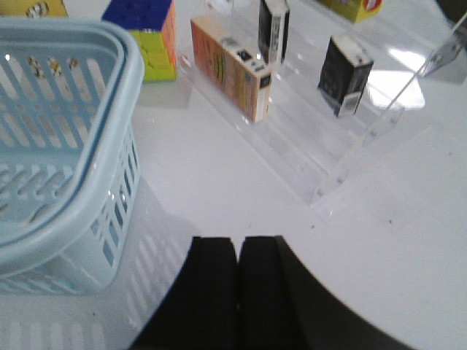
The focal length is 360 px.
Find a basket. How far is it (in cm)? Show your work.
Pixel: (71, 72)
Edge pixels: (71, 20), (71, 293)
Apparent size = 293 - 20 = 273 px
Actual size: about 24.4 cm
Depth = focal length * actual size / apparent size = 360 * 24.4 / 273 = 32.2 cm
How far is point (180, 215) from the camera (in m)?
0.412
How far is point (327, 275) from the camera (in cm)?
37.1
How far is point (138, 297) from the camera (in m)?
0.359
